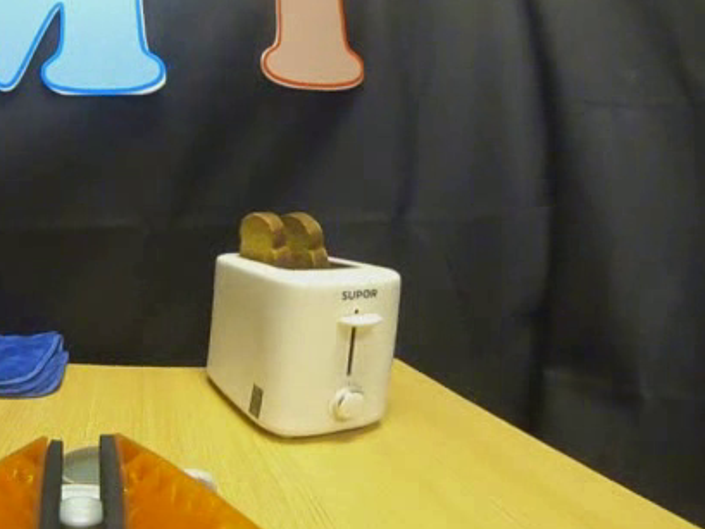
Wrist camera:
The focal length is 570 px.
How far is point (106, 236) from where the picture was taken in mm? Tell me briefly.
589 millimetres, roughly.
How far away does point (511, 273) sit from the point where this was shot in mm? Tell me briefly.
Maybe 682 millimetres.
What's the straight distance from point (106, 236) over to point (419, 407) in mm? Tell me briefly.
About 418 millimetres, straight-line.
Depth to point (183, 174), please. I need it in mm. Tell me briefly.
615 millimetres, roughly.
